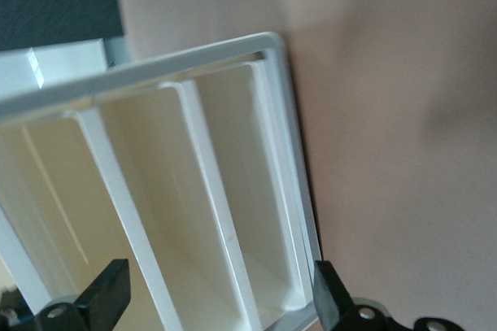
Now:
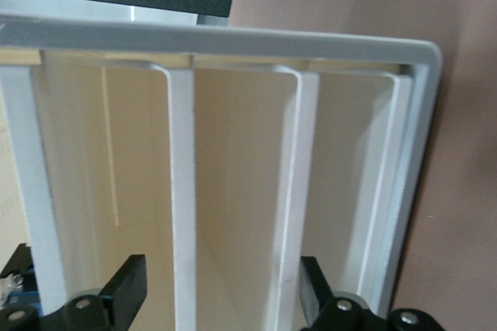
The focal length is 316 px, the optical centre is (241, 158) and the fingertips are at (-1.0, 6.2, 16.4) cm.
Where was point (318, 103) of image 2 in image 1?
[203, 100]
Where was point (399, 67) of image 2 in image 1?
[254, 55]
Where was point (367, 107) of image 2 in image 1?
[245, 89]
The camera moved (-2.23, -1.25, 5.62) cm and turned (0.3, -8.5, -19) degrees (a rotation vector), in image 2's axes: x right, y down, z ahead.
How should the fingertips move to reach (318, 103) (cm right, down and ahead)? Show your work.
In image 1: (203, 100)
Lens distortion: small
Without the rotation = (203, 100) rotated by (-0.3, 8.5, 19) degrees = (270, 100)
Disparity in x = 270 − 318 = -48 px
Pixels from centre = 270 − 241 = 29 px
Depth = (focal length × move right − pixels from centre × move ahead) / disparity = (316 × (-2.23) − 29 × 5.62) / (-48) = (-704.68 − 162.98) / (-48) = -867.66 / (-48) = 18.1 cm
Right of the camera = (x − centre x) × depth / focal length = (318 − 241) × 18.1 / 316 = 4.4 cm
Down from the camera = (y − centre y) × depth / focal length = (103 − 158) × 18.1 / 316 = -3.2 cm
From the fingertips = (right, down, depth) − fingertips = (4.4, -3.2, 18.1) − (-1.0, 6.2, 16.4) = (5.4, -9.4, 1.7) cm
Would the fingertips close on that exact spot? no
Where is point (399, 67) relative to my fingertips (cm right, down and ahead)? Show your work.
In image 1: (254, 55)
Lens distortion: small
Without the rotation = (254, 55) rotated by (-0.3, 8.5, 19) degrees = (334, 72)
Disparity in x = 334 − 399 = -65 px
Pixels from centre = 334 − 241 = 93 px
Depth = (focal length × move right − pixels from centre × move ahead) / disparity = (316 × (-2.23) − 93 × 5.62) / (-65) = (-704.68 − 522.66) / (-65) = -1227.34 / (-65) = 18.9 cm
Right of the camera = (x − centre x) × depth / focal length = (399 − 241) × 18.9 / 316 = 9.4 cm
Down from the camera = (y − centre y) × depth / focal length = (67 − 158) × 18.9 / 316 = -5.4 cm
From the fingertips = (right, down, depth) − fingertips = (9.4, -5.4, 18.9) − (-1.0, 6.2, 16.4) = (10.4, -11.6, 2.5) cm
Would the fingertips close on that exact spot? no
